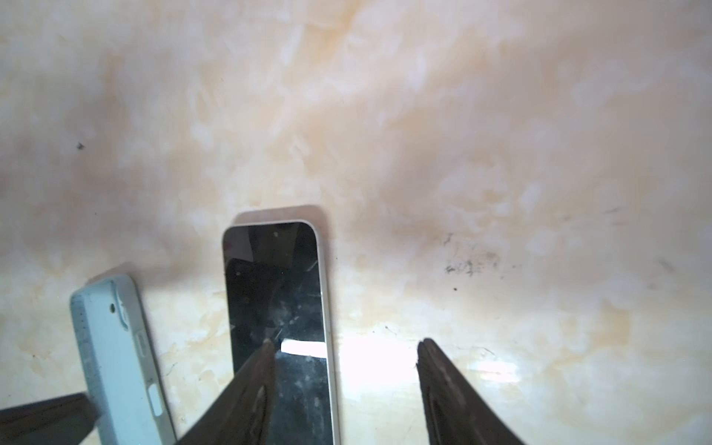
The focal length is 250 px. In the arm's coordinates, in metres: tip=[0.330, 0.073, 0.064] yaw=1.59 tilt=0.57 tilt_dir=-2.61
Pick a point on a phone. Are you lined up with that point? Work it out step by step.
Phone: pixel (275, 271)
Going straight down, the gripper lands at: (376, 309)
Offset right in the image: about -0.063 m
Offset up in the image: about 0.018 m
Image right, in the arm's axes = (cos(yaw), sin(yaw)) = (cos(1.59), sin(1.59)) = (-0.019, 1.000)
Image up, in the arm's axes = (-sin(yaw), cos(yaw)) = (-1.000, -0.019)
Move = offset right * image right + offset up * image up = -0.063 * (-0.019, 1.000) + 0.018 * (-1.000, -0.019) = (-0.017, -0.063) m
Goal = tip + move = (0.330, 0.073) + (-0.017, -0.063) = (0.313, 0.010) m
Length of the move = sqrt((-0.017)^2 + (-0.063)^2) = 0.065 m
Lined up (within 0.02 m)? 0.065 >= 0.02, so no
